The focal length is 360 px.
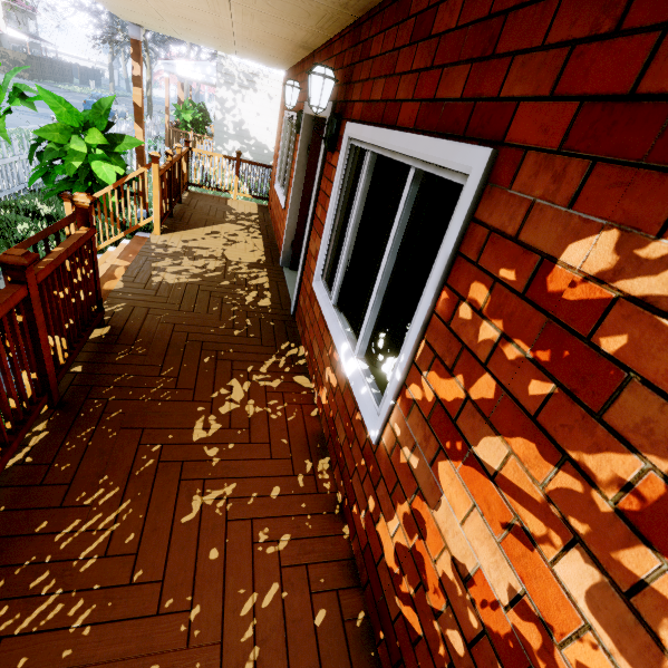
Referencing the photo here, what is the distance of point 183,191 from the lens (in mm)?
7791

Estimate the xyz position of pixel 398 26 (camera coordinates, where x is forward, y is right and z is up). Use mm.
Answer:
(2076, 372, 1762)

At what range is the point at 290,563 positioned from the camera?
1.92 meters

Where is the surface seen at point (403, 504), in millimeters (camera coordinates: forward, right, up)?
(1568, 308, -760)

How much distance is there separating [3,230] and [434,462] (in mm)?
7931

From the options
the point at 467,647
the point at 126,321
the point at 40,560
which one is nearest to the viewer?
the point at 467,647

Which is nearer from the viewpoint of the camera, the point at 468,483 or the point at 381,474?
the point at 468,483

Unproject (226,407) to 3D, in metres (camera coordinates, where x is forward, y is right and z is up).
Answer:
(2.81, -0.84, -0.58)

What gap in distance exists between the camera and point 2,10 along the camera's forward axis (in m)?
39.8

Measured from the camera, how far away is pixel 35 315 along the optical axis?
6.85ft

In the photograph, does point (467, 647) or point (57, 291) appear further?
point (57, 291)

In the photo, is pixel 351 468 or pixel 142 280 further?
pixel 142 280

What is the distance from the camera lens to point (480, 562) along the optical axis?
1.10 meters

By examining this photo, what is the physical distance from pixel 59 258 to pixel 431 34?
251 centimetres

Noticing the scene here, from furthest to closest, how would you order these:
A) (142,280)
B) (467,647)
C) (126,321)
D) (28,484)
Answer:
(142,280) > (126,321) > (28,484) > (467,647)

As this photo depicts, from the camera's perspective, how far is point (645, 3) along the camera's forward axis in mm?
785

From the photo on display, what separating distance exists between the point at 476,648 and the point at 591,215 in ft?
4.22

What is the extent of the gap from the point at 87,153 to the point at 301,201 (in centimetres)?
339

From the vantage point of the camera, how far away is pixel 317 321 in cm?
331

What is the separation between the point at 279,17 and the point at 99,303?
3.17m

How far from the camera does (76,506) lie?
193cm

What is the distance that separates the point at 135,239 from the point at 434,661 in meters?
5.92

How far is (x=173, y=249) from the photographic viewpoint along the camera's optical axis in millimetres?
5305
